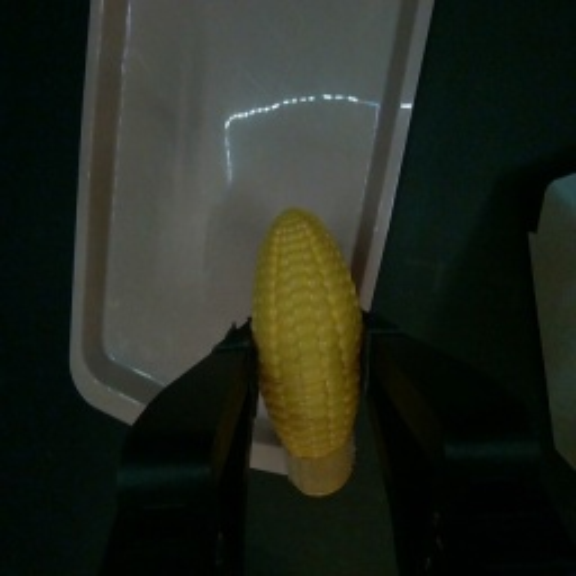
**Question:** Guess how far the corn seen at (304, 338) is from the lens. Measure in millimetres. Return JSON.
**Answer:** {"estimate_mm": 110}

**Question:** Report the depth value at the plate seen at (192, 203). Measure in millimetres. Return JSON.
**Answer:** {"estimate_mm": 184}

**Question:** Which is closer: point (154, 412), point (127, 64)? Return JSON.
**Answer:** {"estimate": "point (154, 412)"}

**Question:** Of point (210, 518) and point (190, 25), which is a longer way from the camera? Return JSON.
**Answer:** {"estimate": "point (190, 25)"}

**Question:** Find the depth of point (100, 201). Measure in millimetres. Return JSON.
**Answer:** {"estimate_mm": 182}

